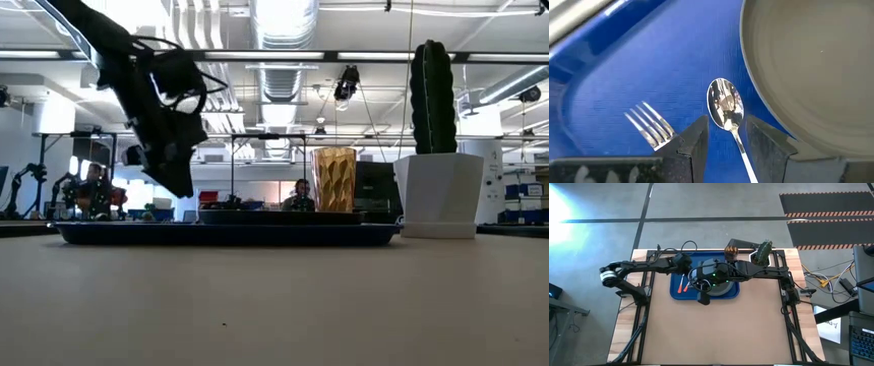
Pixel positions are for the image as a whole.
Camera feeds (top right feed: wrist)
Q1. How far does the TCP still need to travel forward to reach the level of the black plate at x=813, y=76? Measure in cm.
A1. 9 centimetres.

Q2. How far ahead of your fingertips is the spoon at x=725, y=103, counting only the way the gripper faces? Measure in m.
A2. 0.07 metres.

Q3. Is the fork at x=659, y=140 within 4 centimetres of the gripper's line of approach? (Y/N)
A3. N.

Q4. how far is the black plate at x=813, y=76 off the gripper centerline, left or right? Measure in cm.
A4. Right by 11 centimetres.

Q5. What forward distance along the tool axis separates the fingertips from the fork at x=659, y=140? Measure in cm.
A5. 5 centimetres.

